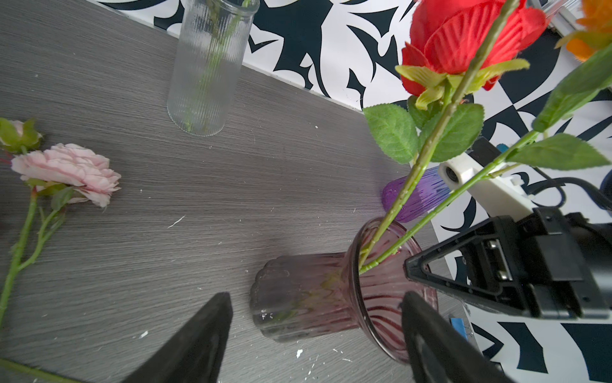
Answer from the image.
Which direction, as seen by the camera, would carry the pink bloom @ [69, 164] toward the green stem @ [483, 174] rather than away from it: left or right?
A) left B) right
B) right

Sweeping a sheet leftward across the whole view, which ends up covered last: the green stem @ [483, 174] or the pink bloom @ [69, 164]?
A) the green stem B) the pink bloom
B) the pink bloom

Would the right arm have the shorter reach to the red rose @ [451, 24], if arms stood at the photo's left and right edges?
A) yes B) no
A) yes

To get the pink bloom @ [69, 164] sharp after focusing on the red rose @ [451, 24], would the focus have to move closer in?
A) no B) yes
A) no

